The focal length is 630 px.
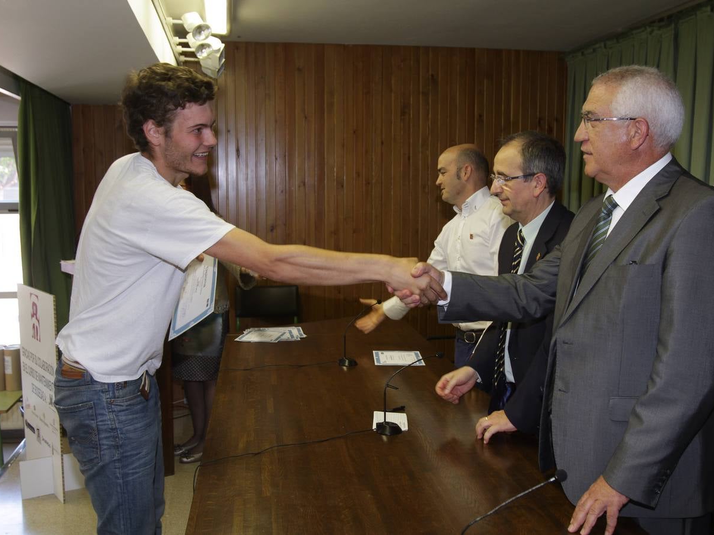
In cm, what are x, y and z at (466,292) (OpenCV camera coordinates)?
(35, 8, 200)

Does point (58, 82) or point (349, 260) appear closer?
point (349, 260)

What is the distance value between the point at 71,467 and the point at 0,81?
255 centimetres

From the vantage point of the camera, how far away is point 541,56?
17.9ft

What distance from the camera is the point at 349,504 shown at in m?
1.45

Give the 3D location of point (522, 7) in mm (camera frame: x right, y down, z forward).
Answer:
(1113, -1747, 4234)

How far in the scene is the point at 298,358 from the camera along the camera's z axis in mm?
2918

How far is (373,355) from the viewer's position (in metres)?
2.95

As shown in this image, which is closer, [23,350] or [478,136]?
[23,350]

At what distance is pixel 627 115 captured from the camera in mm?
1545

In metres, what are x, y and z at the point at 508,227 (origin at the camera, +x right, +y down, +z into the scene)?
(0.71, -0.18, 2.94)

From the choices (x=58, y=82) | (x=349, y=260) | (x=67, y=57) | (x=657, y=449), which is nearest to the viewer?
(x=657, y=449)

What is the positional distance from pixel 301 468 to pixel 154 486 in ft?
1.91

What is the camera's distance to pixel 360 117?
535 cm

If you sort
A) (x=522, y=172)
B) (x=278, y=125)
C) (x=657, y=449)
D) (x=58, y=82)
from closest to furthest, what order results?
(x=657, y=449)
(x=522, y=172)
(x=58, y=82)
(x=278, y=125)

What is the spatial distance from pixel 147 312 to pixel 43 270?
3.33 meters

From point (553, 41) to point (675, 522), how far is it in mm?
4433

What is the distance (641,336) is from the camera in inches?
55.5

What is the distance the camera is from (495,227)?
3464 mm

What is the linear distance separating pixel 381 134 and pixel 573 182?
65.6 inches

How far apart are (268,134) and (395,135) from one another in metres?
1.07

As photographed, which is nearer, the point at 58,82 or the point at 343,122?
the point at 58,82

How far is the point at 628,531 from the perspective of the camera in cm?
133
